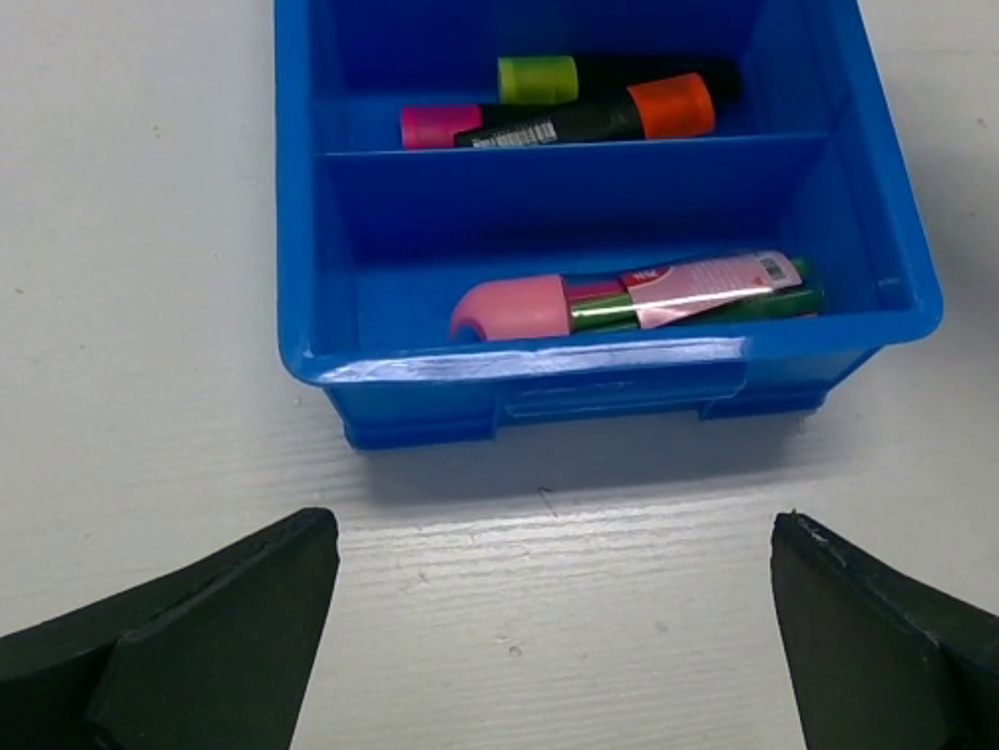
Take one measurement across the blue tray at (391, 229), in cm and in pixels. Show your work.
Actual span ≈ 20.0 cm
Opposite edges: (279, 202), (910, 194)
Apparent span = √((910 - 279)² + (202 - 194)²) = 631 px
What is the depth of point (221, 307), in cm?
30.8
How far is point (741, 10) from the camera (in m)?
0.326
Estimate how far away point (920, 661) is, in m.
0.083
